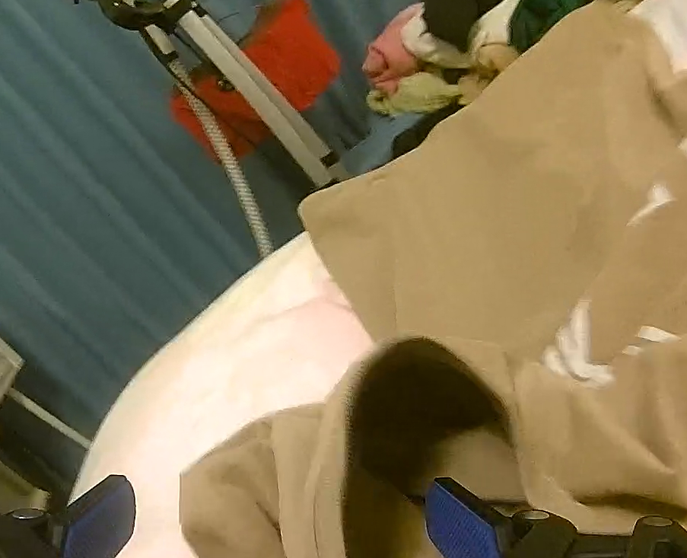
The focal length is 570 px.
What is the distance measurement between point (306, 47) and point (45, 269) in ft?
3.465

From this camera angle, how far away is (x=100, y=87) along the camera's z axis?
4.508 ft

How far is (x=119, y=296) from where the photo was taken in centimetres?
160.8

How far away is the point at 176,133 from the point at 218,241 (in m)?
0.323

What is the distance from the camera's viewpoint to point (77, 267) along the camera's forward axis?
156.3 cm

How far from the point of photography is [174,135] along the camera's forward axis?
4.733 ft

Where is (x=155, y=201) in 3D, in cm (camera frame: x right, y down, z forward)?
(-51.2, -22.1, 150.9)

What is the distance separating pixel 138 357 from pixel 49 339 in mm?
302

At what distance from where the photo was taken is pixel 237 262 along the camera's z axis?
1.585m

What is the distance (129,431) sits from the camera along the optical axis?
1.338 ft

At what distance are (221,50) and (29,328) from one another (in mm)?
1212

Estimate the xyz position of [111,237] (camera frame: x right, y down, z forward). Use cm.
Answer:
(-65.8, -12.7, 154.1)

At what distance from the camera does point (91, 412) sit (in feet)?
5.724

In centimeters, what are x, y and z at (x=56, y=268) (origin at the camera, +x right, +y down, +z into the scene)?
(-85.0, -4.6, 155.6)

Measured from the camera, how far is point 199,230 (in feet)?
5.075

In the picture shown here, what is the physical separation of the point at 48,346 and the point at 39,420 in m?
0.247

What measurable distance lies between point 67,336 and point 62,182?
0.500m

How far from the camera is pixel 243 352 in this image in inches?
14.95
